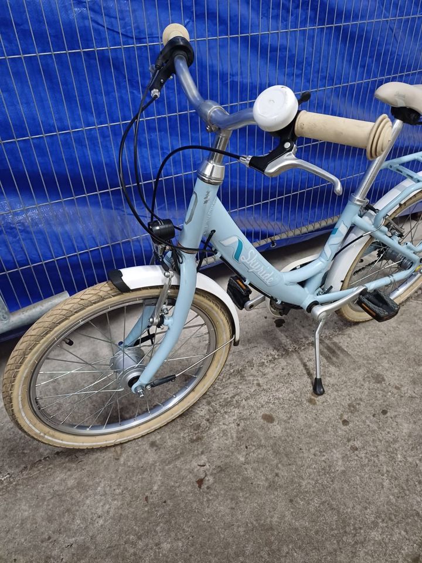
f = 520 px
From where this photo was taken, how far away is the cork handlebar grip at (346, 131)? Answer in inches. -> About 24.5 inches from the camera.
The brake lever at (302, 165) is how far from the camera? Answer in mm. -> The depth is 661 millimetres.
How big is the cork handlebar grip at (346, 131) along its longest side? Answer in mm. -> Somewhere around 114 millimetres.
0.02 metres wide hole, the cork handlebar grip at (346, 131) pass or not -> No.
